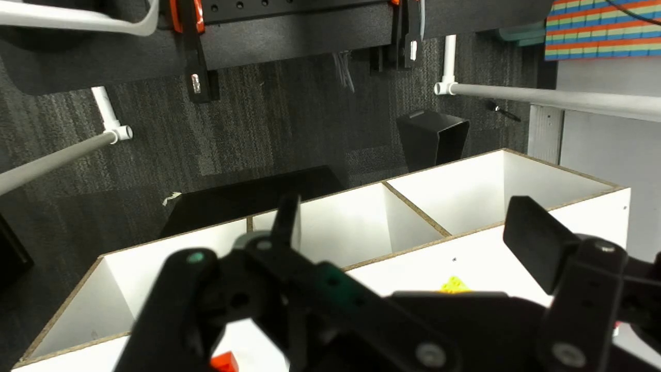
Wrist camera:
What's the z-distance of the surface at (96, 276) from the camera in m?
Answer: The surface at (96, 276) sits about 0.734 m away.
Verify: the surface at (603, 151) has smaller depth from the camera than the surface at (203, 53).
Answer: nope
Please estimate how far the surface at (623, 349) lies from the surface at (603, 151). Measure in m.
Answer: I'd say 1.580 m.
What distance is the surface at (554, 268) from the camera at in m?
Answer: About 0.127 m.
The surface at (623, 349) — depth in m?
Answer: Somewhere near 0.081 m.
Can you tell how much farther the camera is from the surface at (271, 56) than from the surface at (209, 330) in m?
Answer: The surface at (271, 56) is farther by 0.347 m.
